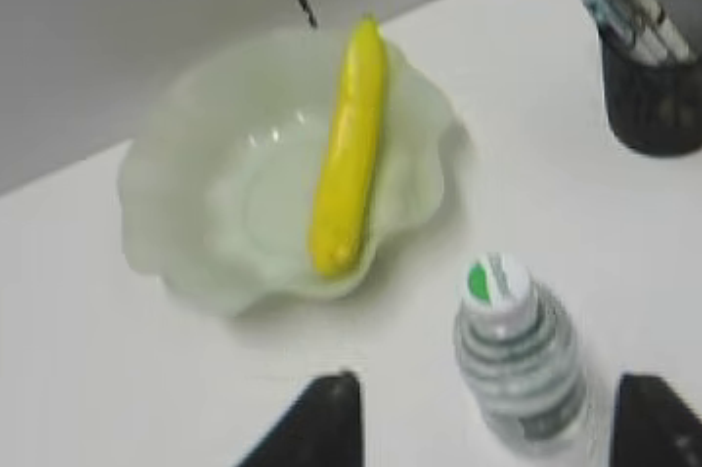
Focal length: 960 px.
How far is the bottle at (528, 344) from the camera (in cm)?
44.4
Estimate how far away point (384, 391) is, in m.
0.566
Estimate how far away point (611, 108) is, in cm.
61.3
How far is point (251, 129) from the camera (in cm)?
67.1
